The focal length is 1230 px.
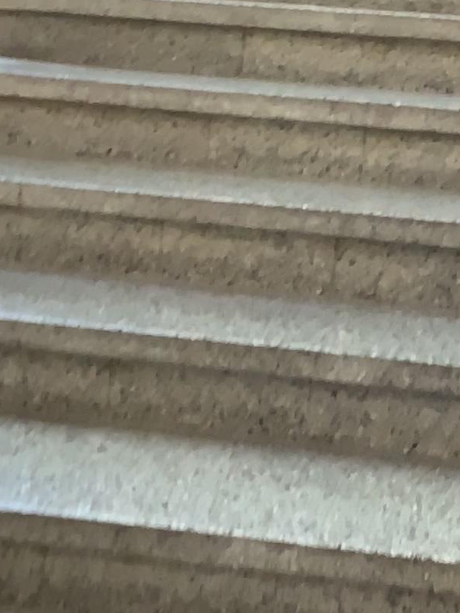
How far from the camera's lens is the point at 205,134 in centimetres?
238

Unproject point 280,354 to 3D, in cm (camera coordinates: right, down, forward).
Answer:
(7, 7, 185)

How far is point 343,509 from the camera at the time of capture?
1.64 m

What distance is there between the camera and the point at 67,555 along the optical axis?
64.3 inches

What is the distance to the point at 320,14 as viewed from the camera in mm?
2673

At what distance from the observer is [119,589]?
164 cm

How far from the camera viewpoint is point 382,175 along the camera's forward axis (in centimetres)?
231

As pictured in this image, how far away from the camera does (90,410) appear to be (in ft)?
6.25

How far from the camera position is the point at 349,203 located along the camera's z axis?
2107 millimetres

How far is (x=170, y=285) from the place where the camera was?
2137 mm

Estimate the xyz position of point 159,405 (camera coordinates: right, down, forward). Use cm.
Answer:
(-11, 15, 189)
